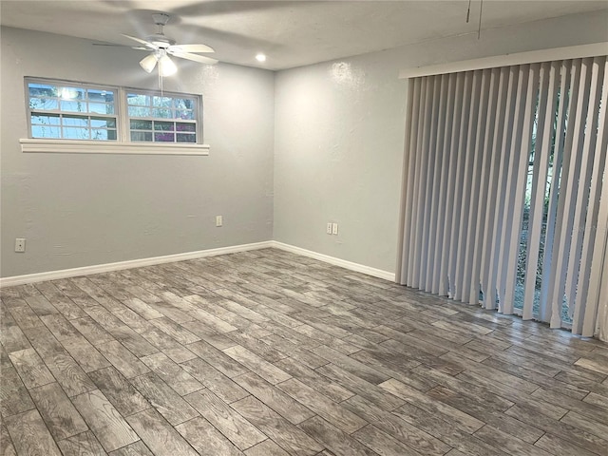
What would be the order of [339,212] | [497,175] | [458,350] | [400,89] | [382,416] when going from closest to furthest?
1. [382,416]
2. [458,350]
3. [497,175]
4. [400,89]
5. [339,212]

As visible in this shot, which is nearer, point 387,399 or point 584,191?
point 387,399

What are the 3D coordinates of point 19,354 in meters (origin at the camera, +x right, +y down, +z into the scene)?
(-1.81, 0.80, 2.77)

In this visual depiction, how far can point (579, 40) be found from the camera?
3117mm

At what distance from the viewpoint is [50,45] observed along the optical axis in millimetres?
4051

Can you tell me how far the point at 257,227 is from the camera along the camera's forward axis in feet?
19.3

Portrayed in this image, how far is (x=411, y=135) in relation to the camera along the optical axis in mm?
4176

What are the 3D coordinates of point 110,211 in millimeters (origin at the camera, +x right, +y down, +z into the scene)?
(-2040, -175, 4605)

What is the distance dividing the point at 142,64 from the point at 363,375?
3083mm

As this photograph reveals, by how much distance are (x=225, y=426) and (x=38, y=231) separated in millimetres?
3174

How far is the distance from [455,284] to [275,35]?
109 inches

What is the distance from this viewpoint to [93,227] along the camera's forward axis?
4.52 metres

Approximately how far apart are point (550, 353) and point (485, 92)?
2095mm

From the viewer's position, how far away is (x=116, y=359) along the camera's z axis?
2.75 m

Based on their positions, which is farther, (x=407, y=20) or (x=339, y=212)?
(x=339, y=212)

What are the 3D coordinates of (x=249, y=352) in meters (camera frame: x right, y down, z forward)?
(-0.36, 0.83, 2.89)

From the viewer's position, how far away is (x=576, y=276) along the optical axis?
10.6 ft

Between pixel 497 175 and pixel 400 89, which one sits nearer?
pixel 497 175

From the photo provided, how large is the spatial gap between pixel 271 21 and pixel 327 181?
2.12 metres

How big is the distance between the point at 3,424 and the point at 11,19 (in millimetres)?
3233

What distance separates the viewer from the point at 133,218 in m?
4.78

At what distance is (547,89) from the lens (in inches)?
129

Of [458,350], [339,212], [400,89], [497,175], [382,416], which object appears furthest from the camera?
[339,212]
